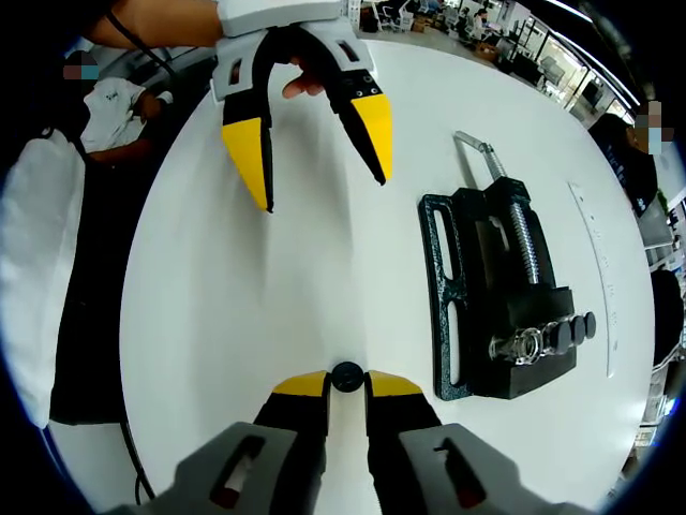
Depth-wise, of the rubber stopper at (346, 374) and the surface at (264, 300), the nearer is the rubber stopper at (346, 374).
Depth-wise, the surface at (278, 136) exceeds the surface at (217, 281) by 4.7 centimeters.
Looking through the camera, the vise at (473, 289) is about 13.8 centimeters away.
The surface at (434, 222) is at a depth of 15.9 centimeters.
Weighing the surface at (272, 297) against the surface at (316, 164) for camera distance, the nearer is the surface at (272, 297).
